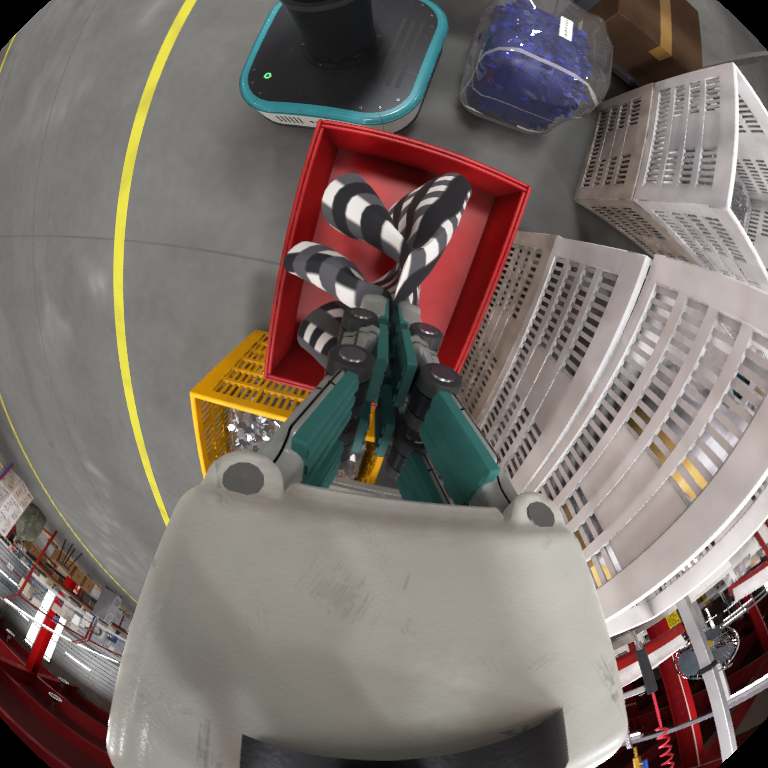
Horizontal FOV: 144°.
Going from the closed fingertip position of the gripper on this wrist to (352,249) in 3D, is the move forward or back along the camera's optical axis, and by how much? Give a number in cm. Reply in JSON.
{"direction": "forward", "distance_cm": 27.6}

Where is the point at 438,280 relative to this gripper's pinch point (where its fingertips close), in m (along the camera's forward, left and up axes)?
(0.297, -0.085, 0.144)

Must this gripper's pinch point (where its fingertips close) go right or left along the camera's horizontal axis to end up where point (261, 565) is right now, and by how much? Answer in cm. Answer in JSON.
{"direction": "left", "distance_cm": 1.6}

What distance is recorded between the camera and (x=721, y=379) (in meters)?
0.177

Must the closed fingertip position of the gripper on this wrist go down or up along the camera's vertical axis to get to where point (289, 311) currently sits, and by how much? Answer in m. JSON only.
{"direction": "up", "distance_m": 0.091}

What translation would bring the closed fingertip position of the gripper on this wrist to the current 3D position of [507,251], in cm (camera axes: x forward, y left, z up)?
(17.6, -15.0, 14.5)

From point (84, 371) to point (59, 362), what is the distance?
0.279 meters

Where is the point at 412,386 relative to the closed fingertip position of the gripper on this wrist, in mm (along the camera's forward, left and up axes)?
(-34, -12, -15)

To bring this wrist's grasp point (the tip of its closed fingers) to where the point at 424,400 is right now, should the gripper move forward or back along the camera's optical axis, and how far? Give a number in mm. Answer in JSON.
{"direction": "back", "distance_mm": 52}

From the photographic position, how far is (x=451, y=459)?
82mm

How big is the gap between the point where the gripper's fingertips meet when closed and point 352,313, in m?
0.034

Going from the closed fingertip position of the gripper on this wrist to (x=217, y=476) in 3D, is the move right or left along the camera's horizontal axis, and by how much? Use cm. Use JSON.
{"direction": "left", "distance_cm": 2.8}

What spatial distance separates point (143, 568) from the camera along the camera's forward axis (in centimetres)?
230.7

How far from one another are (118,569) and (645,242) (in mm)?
5948

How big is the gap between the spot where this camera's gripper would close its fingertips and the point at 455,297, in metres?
0.351

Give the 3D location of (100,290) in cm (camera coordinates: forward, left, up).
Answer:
(86.4, 120.7, 39.8)

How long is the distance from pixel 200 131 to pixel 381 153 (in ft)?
2.711

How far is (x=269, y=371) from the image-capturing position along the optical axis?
16.08 inches

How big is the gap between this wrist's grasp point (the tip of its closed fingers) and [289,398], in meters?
0.593

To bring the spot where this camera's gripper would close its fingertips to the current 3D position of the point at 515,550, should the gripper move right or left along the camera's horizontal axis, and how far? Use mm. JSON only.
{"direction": "right", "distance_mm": 26}
